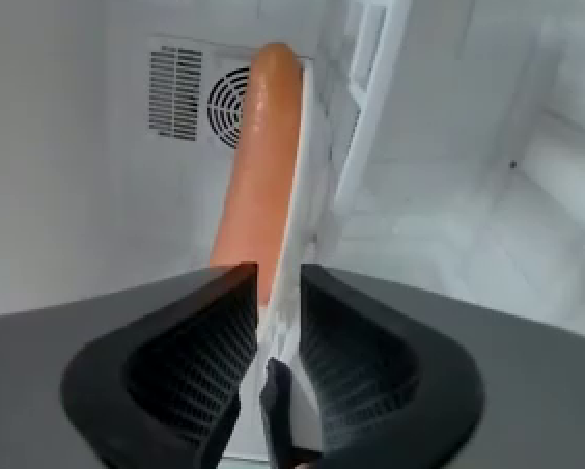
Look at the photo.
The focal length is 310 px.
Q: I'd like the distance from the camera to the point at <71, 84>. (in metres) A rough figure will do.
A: That's 0.17 metres.
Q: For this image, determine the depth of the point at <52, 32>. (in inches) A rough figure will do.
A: Depth: 5 inches.
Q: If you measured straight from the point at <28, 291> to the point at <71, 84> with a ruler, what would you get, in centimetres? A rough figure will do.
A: Looks like 15 centimetres.
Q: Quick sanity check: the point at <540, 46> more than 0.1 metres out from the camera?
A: yes
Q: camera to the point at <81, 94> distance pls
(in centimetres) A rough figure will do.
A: 18 centimetres.
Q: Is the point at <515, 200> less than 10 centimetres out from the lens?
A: no
